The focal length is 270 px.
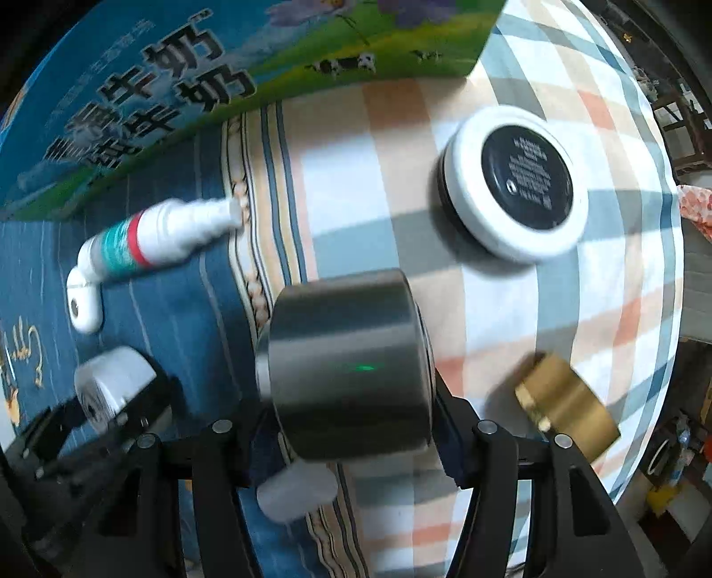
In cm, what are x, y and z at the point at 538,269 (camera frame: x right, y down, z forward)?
(8.9, -1.6, 11.0)

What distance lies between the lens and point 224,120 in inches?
4.42

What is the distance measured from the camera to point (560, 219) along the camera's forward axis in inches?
3.51

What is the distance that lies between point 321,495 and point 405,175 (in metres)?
0.160

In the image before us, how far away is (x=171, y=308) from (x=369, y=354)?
0.390ft

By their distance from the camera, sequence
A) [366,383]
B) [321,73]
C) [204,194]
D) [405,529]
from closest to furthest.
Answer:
[366,383] < [321,73] < [204,194] < [405,529]

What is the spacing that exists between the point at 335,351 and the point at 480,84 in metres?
0.147

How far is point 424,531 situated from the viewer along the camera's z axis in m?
0.139

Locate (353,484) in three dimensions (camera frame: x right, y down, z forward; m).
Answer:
(-0.001, 0.107, 0.135)

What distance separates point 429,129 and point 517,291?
3.38 inches

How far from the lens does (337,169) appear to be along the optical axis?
11.2cm

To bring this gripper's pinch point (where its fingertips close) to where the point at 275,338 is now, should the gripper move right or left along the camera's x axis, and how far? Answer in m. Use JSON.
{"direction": "left", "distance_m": 0.025}

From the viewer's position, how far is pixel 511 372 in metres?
0.118

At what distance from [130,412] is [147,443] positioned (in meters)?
0.055

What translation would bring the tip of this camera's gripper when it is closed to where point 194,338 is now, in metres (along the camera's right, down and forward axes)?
(-0.087, -0.017, 0.000)

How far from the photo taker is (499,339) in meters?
0.117

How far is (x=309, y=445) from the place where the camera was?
78 millimetres

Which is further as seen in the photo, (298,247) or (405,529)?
(405,529)

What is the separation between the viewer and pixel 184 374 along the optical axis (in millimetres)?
133

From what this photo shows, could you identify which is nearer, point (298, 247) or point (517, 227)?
point (517, 227)

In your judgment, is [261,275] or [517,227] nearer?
[517,227]

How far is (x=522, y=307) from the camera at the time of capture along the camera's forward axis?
0.373 feet

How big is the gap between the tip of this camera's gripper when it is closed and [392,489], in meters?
0.077

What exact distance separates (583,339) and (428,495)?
129 millimetres

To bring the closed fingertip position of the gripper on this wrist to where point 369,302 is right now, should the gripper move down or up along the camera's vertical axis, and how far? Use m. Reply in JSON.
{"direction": "up", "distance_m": 0.036}

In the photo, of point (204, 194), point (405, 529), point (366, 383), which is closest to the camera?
point (366, 383)

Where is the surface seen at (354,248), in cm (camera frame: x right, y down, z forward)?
(0.0, -2.3, 11.6)
